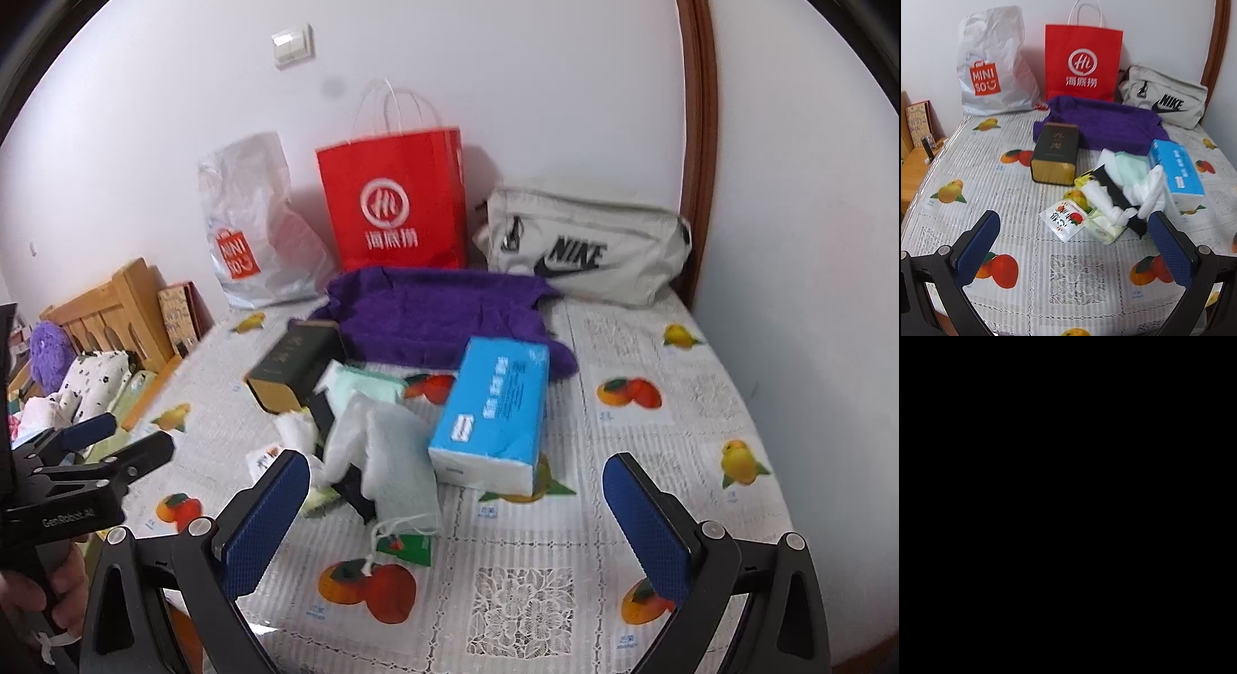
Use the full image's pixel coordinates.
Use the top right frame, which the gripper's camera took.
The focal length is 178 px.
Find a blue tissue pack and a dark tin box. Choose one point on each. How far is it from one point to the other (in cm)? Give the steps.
Blue tissue pack: pixel (1175, 171), depth ≈ 30.3 cm
Dark tin box: pixel (1056, 153), depth ≈ 30.7 cm
Difference in the image plane ≈ 23.1 cm
Depth difference = 30.7 − 30.3 = 0.4 cm
Straight-line distance = √(difference in the image plane² + depth difference²) = √(23.1² + 0.4²) = 23.1 cm
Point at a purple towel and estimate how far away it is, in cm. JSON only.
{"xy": [1106, 125], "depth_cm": 49.7}
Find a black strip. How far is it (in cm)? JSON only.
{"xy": [1112, 189], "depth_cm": 28.0}
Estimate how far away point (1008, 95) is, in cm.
45.2
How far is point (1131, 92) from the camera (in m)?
0.557
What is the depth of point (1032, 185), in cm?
32.9
